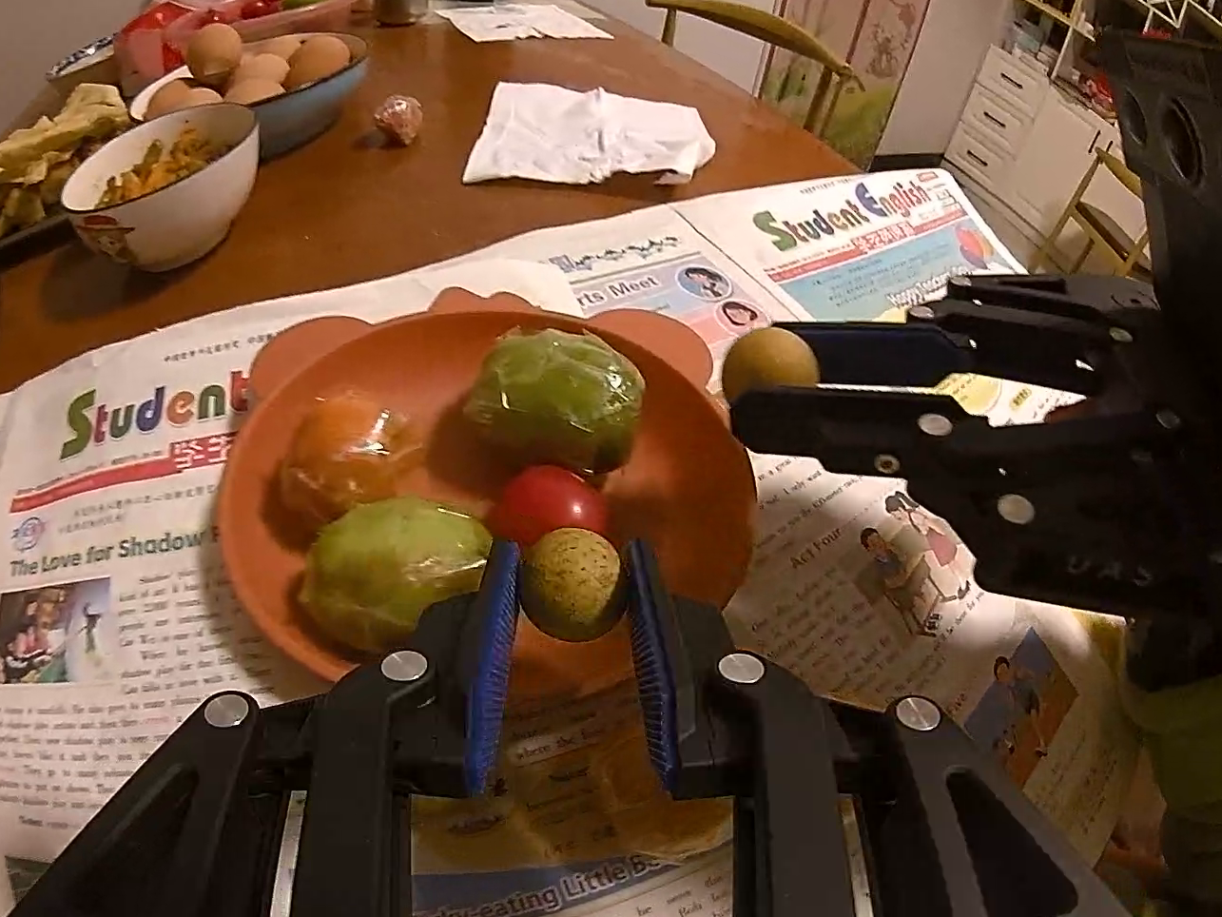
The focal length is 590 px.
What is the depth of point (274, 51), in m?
0.349
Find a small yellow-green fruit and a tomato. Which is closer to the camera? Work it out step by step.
Small yellow-green fruit: pixel (572, 572), depth ≈ 11.2 cm
Tomato: pixel (546, 498), depth ≈ 15.8 cm
Depths: 11.2 < 15.8
Closer to the camera: small yellow-green fruit
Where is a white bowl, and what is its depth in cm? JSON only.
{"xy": [176, 224], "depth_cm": 21.6}
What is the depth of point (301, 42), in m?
0.372
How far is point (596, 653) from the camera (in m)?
0.147
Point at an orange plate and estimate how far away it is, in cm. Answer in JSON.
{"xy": [683, 494], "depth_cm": 18.5}
